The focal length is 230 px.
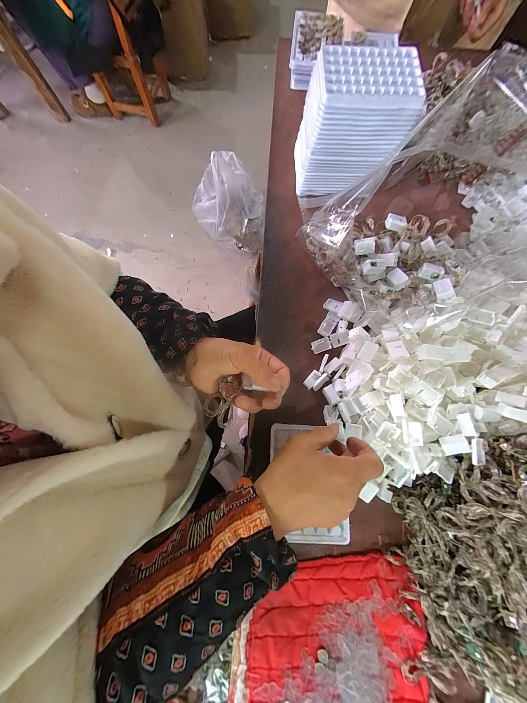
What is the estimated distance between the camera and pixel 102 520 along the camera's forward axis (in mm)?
182

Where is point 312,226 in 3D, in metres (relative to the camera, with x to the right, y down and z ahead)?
(0.059, -0.150, 0.276)

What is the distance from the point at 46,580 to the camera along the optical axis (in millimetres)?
148

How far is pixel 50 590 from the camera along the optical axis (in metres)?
0.15

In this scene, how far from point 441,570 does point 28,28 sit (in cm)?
227.3

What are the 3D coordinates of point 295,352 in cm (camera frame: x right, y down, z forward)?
(4.7, 0.2, 33.9)

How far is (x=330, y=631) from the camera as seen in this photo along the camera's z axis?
0.876 feet

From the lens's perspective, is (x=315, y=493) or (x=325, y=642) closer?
(x=315, y=493)

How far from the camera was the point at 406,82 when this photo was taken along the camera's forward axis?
0.926ft

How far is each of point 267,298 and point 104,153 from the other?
1.67 metres

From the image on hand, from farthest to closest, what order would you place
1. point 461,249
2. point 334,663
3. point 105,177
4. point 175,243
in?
point 105,177 > point 175,243 > point 461,249 > point 334,663

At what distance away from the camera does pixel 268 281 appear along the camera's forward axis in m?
0.37

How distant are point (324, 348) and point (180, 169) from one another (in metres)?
1.47

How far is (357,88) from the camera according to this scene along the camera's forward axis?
28.1 centimetres

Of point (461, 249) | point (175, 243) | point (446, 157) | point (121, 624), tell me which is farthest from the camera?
point (175, 243)

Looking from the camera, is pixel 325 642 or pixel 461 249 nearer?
pixel 325 642

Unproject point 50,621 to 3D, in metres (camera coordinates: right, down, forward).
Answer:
(-0.133, 0.168, 0.143)

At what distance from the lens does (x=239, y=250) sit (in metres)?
1.10

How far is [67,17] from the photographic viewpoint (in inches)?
37.90

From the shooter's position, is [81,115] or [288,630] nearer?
[288,630]

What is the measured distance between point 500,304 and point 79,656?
55.6cm

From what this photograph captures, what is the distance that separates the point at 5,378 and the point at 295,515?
0.739ft

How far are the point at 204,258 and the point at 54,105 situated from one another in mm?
1218
